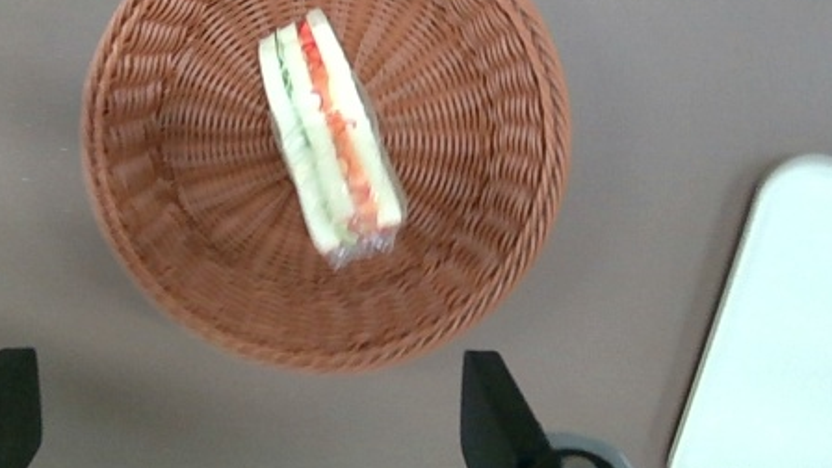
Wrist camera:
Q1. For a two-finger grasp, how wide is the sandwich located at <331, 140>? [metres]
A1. Approx. 0.052 m.

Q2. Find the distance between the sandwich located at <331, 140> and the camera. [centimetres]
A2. Approx. 38.9 cm.

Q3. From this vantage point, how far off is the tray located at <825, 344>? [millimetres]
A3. Approx. 502 mm.

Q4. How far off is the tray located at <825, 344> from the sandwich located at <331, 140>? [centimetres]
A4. Approx. 39.6 cm.

